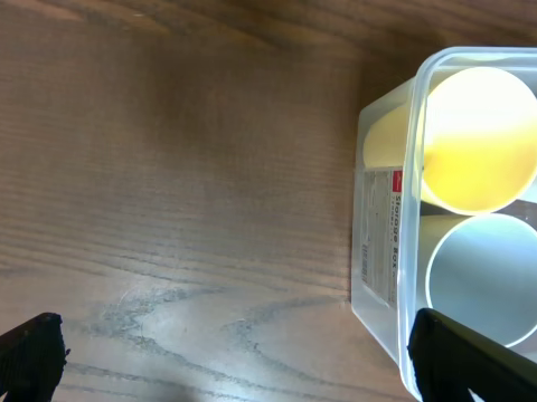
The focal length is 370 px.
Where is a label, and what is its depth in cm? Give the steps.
Position in the image: (379, 210)
Endpoints: (378, 296), (383, 170)
Size in pixels = sqrt((383 - 378)^2 + (296 - 170)^2) = 126 px
Physical size ≈ 7.9 cm
Distance = focal length * physical size / size in pixels = 370 * 7.9 / 126 = 23.2 cm
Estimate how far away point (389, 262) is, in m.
0.20
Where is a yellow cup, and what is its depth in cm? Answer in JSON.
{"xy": [484, 126], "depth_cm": 21.7}
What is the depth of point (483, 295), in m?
0.23
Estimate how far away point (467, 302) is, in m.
0.24
